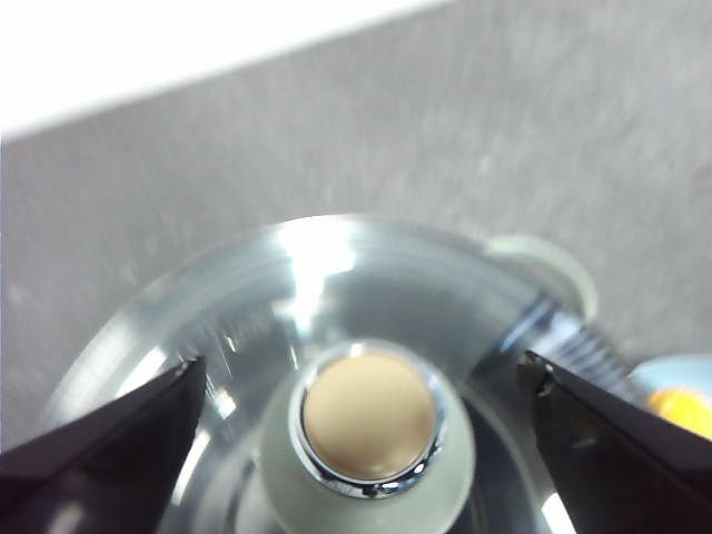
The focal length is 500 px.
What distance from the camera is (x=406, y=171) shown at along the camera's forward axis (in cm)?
48.8

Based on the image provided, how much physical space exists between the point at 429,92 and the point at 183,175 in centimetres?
28.1

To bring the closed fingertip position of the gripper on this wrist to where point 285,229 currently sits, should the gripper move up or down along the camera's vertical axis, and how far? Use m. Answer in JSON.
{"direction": "up", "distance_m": 0.047}

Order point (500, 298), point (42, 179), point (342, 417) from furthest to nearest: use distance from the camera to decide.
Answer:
point (42, 179), point (500, 298), point (342, 417)

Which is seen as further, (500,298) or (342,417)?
(500,298)

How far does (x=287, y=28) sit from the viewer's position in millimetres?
606

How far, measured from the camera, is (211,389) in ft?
0.756

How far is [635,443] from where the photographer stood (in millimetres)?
85

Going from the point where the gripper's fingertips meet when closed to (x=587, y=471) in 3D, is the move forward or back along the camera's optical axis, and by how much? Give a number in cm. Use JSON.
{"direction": "back", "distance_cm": 3.3}

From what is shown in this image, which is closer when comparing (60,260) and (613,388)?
(613,388)

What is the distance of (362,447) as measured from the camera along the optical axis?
0.470 feet

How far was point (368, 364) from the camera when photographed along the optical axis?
15.7cm

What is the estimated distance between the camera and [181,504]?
9.62 inches

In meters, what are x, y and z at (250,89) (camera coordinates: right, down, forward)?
(-0.126, -0.198, 0.562)

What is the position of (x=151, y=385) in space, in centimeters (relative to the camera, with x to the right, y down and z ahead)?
(-4.6, 2.6, 11.0)

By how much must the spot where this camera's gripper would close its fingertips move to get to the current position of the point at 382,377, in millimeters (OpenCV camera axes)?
(6, 7, 22)

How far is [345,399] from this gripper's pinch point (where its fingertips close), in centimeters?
2.3

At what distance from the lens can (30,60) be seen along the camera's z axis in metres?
0.477

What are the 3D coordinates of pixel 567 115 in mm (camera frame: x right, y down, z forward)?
(219, -164, 545)

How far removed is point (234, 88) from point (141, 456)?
0.531 m

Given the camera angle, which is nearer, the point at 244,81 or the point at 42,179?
the point at 42,179

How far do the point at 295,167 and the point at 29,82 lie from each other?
0.271 m

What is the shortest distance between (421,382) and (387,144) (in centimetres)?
39.2

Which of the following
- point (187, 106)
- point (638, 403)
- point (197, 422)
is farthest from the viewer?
point (187, 106)

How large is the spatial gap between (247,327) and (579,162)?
39.4 centimetres

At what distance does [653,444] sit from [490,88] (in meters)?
0.549

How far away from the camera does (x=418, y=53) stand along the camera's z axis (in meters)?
0.613
